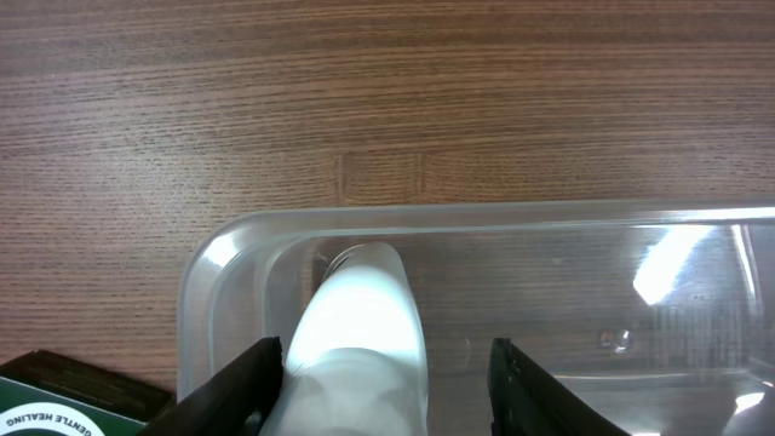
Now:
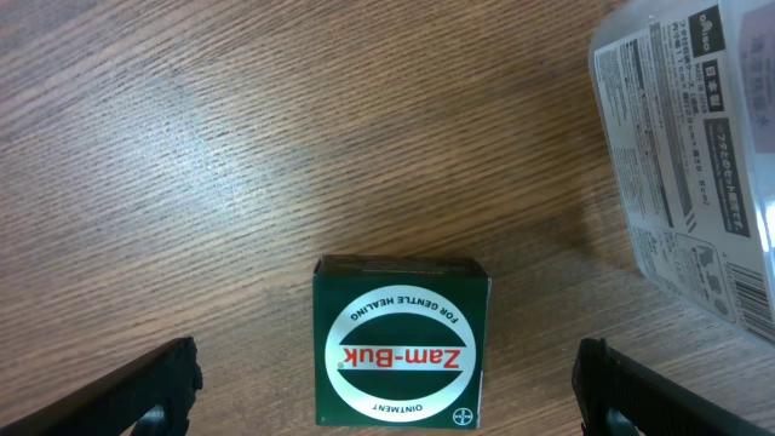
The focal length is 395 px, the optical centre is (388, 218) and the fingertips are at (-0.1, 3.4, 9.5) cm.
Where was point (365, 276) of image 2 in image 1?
[38, 387]
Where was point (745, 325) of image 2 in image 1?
out of view
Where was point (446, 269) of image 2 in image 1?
[122, 401]
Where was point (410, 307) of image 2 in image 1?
[63, 427]
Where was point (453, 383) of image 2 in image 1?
out of view
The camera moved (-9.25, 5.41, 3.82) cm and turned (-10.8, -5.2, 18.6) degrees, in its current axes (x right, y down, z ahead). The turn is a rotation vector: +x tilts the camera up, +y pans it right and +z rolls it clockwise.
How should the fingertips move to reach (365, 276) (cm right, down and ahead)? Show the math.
In image 1: (38, 387)
Lens distortion: small
Without the rotation = (38, 387) rotated by (10.8, 5.2, -18.6) degrees = (170, 380)
Parallax in x = 170 − 365 = -195 px
Pixels from centre = 170 − 388 = -218 px
Depth = (focal length × move right − pixels from centre × move ahead) ÷ parallax = (395 × (-9.25) − (-218) × 3.82) ÷ (-195) = (-3653.75 − (-832.76)) ÷ (-195) = -2820.99 ÷ (-195) = 14.5 cm
Right of the camera = (x − centre x) × depth ÷ focal length = (365 − 388) × 14.5 ÷ 395 = -0.8 cm
Down from the camera = (y − centre y) × depth ÷ focal length = (276 − 218) × 14.5 ÷ 395 = 2.1 cm
Offset = (right, down, depth) − fingertips = (-0.8, 2.1, 14.5) − (-0.1, 3.4, 9.5) = (-0.7, -1.3, 5.0) cm
Between the fingers? no
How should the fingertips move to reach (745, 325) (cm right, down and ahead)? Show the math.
In image 1: out of view, so can't triangulate
Estimated depth ≈ 10.6 cm
Right of the camera = (x − centre x) × depth ÷ focal length = (745 − 388) × 10.6 ÷ 395 = 9.6 cm
Down from the camera = (y − centre y) × depth ÷ focal length = (325 − 218) × 10.6 ÷ 395 = 2.9 cm
Offset = (right, down, depth) − fingertips = (9.6, 2.9, 10.6) − (-0.1, 3.4, 9.5) = (9.7, -0.5, 1.1) cm
Between the fingers? no
